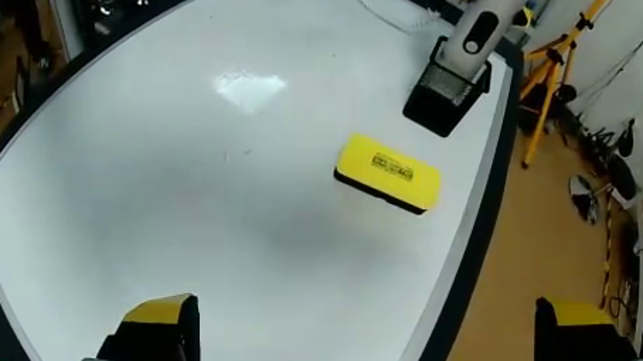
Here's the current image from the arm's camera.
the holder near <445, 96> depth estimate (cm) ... 35
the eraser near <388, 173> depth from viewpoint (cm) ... 31
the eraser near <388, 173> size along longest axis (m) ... 0.11
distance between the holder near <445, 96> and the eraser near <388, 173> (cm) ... 13
